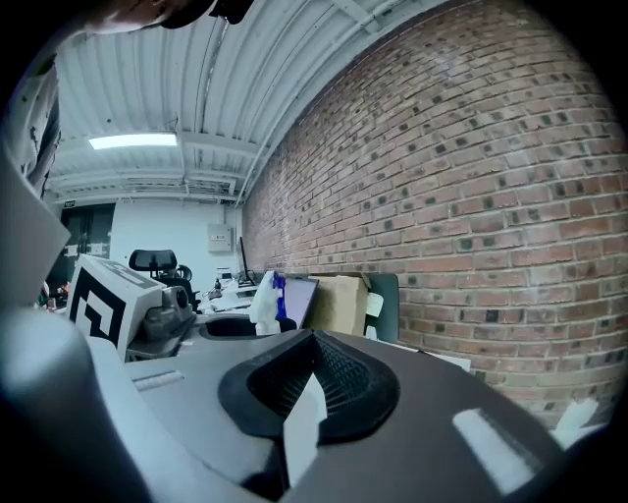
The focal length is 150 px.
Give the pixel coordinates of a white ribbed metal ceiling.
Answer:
(166,88)

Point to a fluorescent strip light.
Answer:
(132, 141)

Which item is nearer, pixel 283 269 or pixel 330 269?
pixel 330 269

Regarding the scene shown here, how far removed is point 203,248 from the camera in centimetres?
250.6

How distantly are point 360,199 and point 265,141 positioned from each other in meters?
1.348

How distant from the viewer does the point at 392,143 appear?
1.666 feet

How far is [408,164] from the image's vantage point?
0.473m

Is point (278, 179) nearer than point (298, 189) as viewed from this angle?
No

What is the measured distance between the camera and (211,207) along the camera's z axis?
261.7 cm

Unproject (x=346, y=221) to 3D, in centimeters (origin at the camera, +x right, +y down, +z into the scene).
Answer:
(16.1, -15.8, 73.6)

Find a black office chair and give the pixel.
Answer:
(151,260)

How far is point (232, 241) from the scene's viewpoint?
2.836m

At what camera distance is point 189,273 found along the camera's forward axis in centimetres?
109.3

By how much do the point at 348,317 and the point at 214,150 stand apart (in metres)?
2.538

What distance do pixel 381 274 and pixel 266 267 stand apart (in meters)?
1.483

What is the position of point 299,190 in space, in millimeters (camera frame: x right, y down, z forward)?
(-117, -481, 1088)

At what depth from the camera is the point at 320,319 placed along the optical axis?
54.4cm

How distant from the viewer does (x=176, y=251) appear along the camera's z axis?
219.2 centimetres

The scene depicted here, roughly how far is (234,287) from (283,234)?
0.645 metres

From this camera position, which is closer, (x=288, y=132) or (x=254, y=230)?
(x=288, y=132)
